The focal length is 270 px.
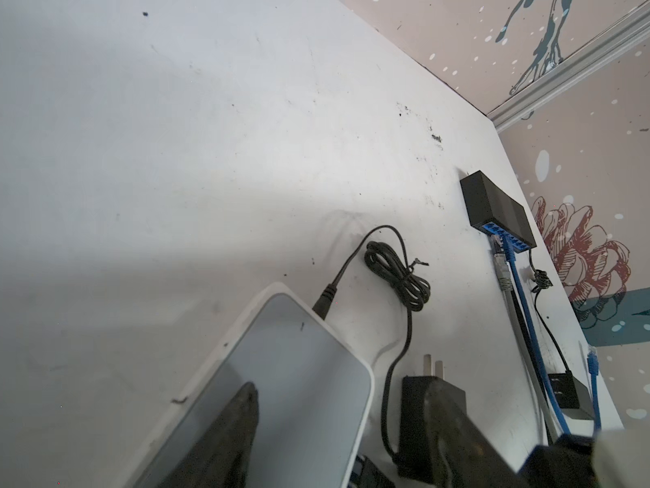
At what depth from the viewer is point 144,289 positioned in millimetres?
113

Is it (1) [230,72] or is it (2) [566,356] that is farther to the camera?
(2) [566,356]

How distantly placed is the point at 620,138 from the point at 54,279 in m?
0.791

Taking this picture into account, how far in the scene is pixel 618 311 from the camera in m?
0.495

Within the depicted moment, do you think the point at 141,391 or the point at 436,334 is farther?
the point at 436,334

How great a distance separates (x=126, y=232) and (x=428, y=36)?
0.517 m

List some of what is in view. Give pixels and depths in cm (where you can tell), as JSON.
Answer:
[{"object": "black hub", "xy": [495, 206], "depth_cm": 33.3}, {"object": "black adapter", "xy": [411, 414], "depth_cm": 16.0}, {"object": "blue cable", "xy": [521, 291]}, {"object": "coiled cord", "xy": [394, 275]}]

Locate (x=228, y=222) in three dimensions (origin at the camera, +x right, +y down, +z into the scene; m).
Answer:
(-0.049, -0.010, 0.144)

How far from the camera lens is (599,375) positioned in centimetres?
45.0

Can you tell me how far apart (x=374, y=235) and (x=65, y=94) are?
182 millimetres

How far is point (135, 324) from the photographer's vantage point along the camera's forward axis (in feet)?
0.354

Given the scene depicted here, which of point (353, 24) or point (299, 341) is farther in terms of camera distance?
point (353, 24)

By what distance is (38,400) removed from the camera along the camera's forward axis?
0.290 feet

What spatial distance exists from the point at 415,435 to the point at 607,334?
0.620 meters

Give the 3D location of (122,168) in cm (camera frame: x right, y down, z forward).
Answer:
(-8.7, -3.1, 12.3)

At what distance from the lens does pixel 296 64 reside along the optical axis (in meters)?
0.225

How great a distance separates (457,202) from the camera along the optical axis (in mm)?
332

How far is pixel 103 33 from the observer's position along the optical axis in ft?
0.451
